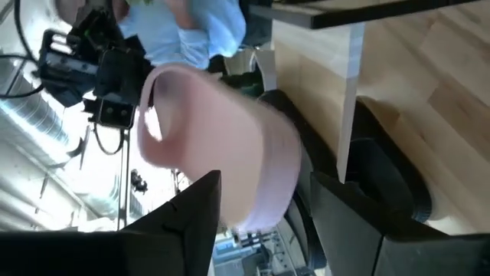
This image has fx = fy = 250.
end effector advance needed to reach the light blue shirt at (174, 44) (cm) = 24.9
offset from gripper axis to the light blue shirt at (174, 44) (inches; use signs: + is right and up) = [-4.2, 2.4]
